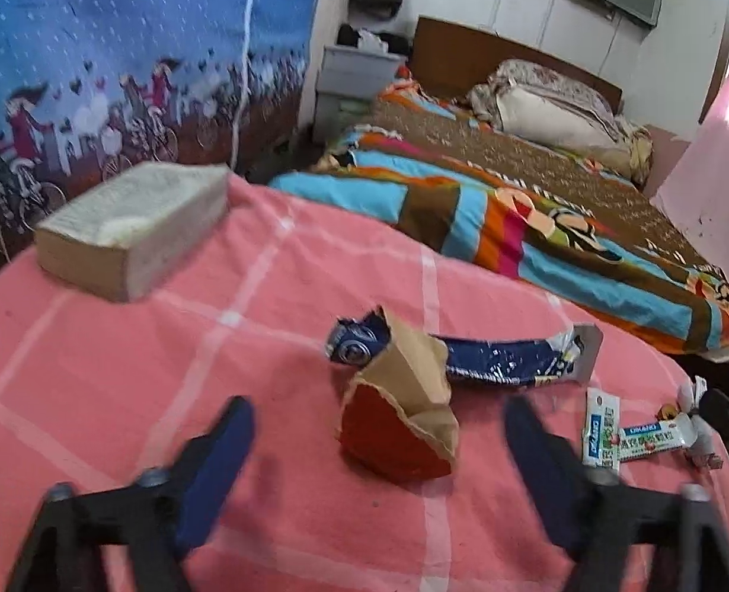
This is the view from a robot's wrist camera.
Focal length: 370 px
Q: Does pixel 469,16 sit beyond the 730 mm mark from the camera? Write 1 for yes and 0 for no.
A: 1
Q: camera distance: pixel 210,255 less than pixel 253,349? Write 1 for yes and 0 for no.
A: 0
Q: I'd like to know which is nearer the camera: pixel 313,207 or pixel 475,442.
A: Pixel 475,442.
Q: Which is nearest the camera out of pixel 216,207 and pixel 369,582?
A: Pixel 369,582.
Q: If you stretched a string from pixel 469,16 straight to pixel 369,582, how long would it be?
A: ~2599 mm.
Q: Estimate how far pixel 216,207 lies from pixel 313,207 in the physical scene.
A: ~75 mm.
